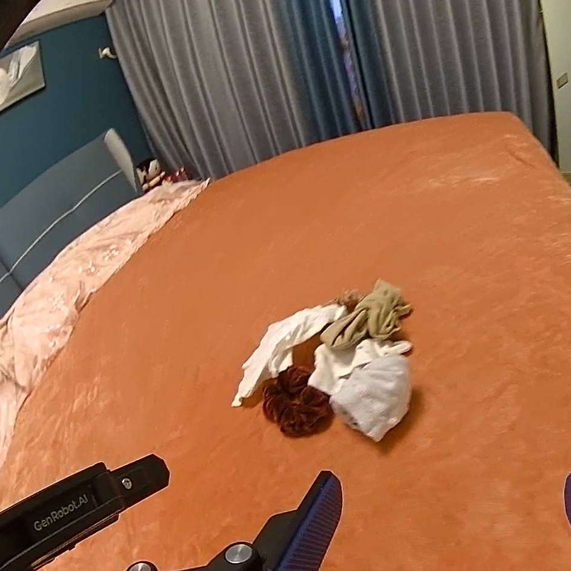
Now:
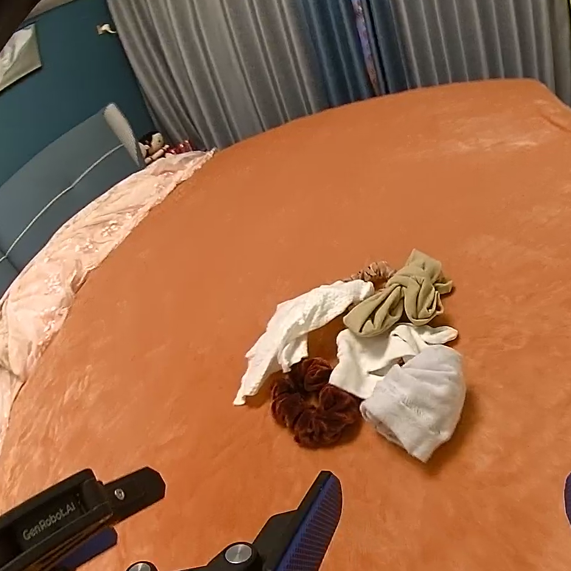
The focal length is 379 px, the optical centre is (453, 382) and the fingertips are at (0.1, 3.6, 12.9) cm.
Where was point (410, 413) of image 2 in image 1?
[366, 403]
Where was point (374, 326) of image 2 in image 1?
[344, 340]
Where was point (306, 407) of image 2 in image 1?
[289, 404]
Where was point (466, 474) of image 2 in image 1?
[411, 452]
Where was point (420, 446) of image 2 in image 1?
[373, 428]
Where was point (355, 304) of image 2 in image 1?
[330, 323]
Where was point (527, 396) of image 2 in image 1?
[463, 392]
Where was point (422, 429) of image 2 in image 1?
[375, 415]
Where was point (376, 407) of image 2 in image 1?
[340, 399]
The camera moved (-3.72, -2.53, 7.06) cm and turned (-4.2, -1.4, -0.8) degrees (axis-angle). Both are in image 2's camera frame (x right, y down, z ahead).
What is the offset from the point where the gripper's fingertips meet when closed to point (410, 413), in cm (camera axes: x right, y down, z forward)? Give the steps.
In image 1: (366, 403)
Lens distortion: small
Corrected for the turn = (366, 403) rotated by (4.2, 1.4, 0.8) degrees = (376, 374)
Shift in y = 374 − 413 = -39 px
Pixels from centre = 374 − 382 = -8 px
Depth = (focal length × move down − pixels from centre × move ahead) ÷ shift = (379 × (-2.53) − (-8) × 7.06) ÷ (-39) = (-958.87 − (-56.48)) ÷ (-39) = -902.39 ÷ (-39) = 23.1 cm
Right of the camera = (x − centre x) × depth ÷ focal length = (410 − 453) × 23.1 ÷ 379 = -2.6 cm
Down from the camera = (y − centre y) × depth ÷ focal length = (413 − 382) × 23.1 ÷ 379 = 1.9 cm
From the fingertips = (right, down, depth) − fingertips = (-2.6, 1.9, 23.1) − (0.1, 3.6, 12.9) = (-2.7, -1.7, 10.2) cm
Between the fingers? no
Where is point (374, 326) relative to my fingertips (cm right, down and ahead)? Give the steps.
In image 1: (344, 340)
Lens distortion: too large to triangulate
Depth ≈ 28.5 cm
Right of the camera ≈ -6.1 cm
Down from the camera ≈ -4.3 cm
From the fingertips = (right, down, depth) − fingertips = (-6.1, -4.3, 28.5) − (0.1, 3.6, 12.9) = (-6.2, -7.9, 15.6) cm
Between the fingers? no
